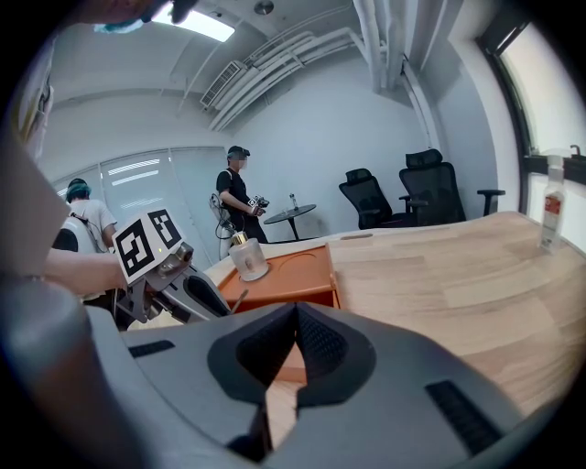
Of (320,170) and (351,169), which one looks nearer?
(351,169)

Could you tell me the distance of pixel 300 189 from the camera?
2.19 meters

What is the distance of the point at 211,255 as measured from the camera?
2066 millimetres

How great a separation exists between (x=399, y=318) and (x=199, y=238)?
7.965 ft

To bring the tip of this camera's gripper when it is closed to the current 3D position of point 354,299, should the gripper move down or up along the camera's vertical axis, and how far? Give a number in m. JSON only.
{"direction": "down", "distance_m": 0.067}

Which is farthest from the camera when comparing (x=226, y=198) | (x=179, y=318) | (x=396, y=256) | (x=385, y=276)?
(x=226, y=198)

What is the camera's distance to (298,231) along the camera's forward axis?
254.7cm

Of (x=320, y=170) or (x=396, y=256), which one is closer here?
(x=396, y=256)

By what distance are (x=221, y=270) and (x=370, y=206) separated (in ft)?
5.01

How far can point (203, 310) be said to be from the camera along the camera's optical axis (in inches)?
5.90

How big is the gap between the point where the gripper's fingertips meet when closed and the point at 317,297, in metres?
0.11

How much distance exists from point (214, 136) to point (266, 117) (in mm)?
1073

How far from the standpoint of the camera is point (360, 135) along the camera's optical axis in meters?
1.48

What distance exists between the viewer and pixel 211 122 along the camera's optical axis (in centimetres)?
199.6

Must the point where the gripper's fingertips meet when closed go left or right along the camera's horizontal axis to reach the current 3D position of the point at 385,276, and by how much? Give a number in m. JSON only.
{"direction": "right", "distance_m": 0.195}

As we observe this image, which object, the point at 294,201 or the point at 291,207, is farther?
the point at 291,207

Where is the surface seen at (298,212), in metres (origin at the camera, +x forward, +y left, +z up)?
(1.701, -0.038, 0.267)

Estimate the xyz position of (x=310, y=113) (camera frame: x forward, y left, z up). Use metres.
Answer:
(1.639, -0.233, 1.786)

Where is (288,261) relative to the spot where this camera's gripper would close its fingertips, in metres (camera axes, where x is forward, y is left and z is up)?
(0.204, 0.007, -0.009)

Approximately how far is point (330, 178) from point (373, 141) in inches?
30.51

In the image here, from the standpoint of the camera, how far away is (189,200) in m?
1.81

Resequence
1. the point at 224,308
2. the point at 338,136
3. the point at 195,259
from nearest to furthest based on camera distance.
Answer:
the point at 224,308
the point at 338,136
the point at 195,259

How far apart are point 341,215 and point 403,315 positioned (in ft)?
6.67

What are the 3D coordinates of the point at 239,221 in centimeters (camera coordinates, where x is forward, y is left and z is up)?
(117.4, 49.5, 11.7)

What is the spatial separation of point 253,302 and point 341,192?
2.01m

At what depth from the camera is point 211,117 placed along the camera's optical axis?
1.99m

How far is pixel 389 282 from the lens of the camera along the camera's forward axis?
0.759 ft
